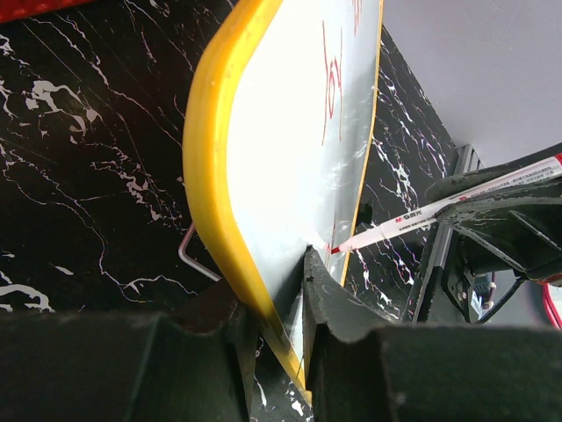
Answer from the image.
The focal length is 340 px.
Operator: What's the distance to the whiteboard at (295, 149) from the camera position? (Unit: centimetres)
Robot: 11.9 centimetres.
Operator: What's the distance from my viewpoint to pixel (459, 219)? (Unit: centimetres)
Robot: 17.9 centimetres.
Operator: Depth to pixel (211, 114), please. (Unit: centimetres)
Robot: 6.8 centimetres.
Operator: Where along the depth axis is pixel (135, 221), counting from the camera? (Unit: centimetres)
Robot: 23.7 centimetres.
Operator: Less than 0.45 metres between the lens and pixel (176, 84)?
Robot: Yes.
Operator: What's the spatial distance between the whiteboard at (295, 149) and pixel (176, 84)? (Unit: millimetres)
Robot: 214 millimetres.
